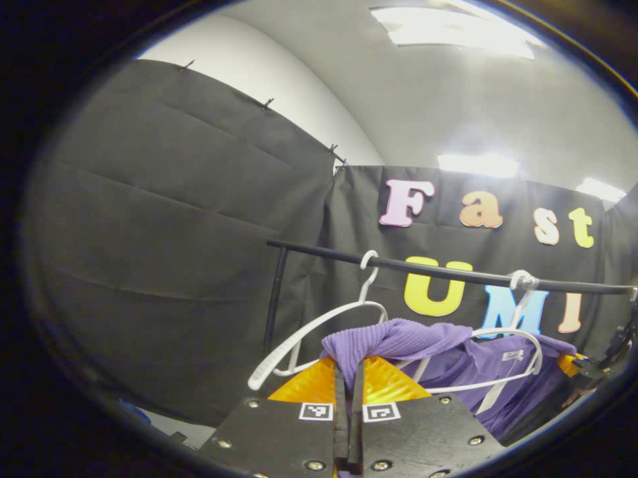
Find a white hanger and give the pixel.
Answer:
(512, 331)

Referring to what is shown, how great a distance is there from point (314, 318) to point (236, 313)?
0.43 meters

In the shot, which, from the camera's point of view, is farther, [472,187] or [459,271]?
[472,187]

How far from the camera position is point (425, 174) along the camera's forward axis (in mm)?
1161

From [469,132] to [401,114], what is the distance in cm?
99.4

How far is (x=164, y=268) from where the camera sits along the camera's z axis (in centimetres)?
62.5

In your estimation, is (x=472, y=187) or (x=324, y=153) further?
(x=324, y=153)

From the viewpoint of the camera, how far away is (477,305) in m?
0.74

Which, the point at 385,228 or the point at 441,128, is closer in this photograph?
the point at 385,228

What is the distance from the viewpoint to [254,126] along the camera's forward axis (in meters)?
0.94

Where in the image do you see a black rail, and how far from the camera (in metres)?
[436,271], 0.286 metres

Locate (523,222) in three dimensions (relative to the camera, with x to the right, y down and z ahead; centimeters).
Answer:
(108.7, -11.2, 73.2)

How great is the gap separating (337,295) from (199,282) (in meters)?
0.69

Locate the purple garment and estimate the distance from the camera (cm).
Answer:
(403, 338), 12.1 cm

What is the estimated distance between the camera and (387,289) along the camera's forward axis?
100.6cm

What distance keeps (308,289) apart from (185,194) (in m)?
0.83

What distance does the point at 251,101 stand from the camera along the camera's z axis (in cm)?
89.9

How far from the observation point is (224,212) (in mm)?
842

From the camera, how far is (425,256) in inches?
39.22

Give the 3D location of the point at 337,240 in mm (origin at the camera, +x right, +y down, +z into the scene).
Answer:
(104, 11, 1211)
